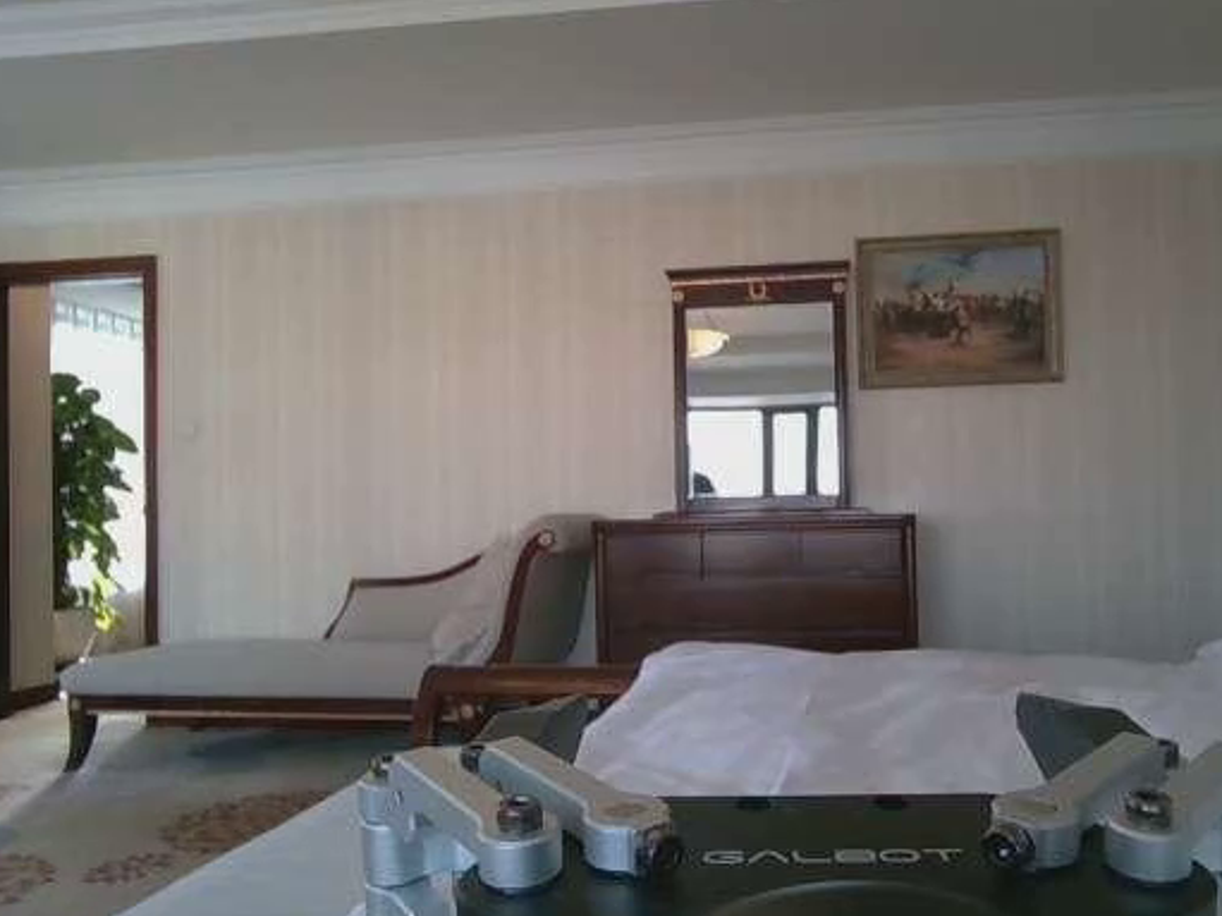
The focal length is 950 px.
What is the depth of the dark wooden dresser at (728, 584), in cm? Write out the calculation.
Physical size ≈ 113.0 cm
Opposite edges: (598, 591), (915, 575)
Size in pixels = √((915 − 598)² + (591 − 575)²) = 317 px
Distance from the camera = focal length × physical size ÷ size in pixels = 950 × 113.0 ÷ 317 = 338.6 cm
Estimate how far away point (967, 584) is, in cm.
370.7
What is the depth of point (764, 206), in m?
3.821
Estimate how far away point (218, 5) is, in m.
3.017
